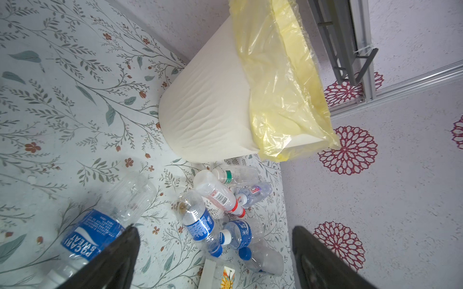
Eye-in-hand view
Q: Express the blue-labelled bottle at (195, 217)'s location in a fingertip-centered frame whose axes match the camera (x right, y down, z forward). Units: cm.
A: (-4.5, 9.1, 23.8)
